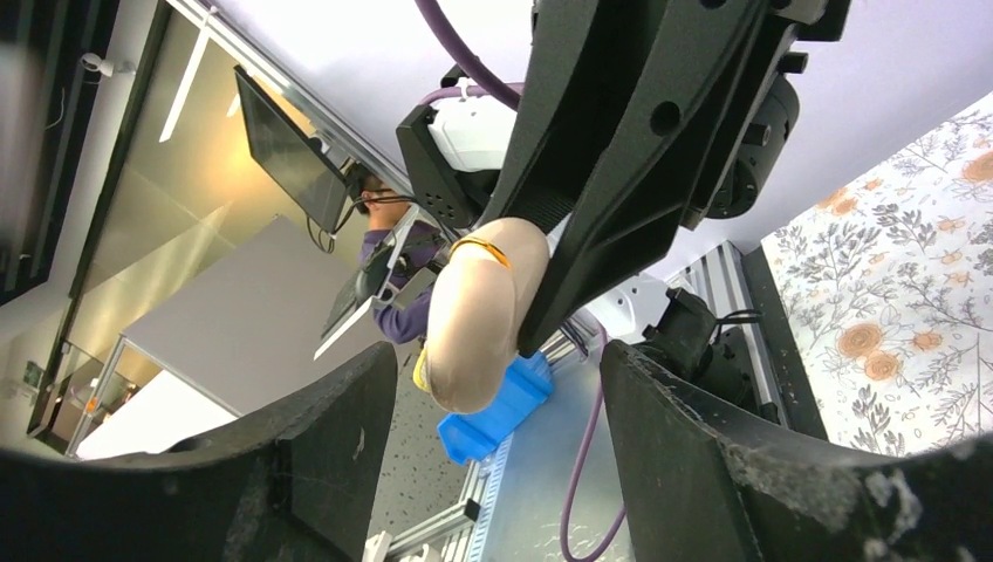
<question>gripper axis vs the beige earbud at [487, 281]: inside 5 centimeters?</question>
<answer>yes</answer>
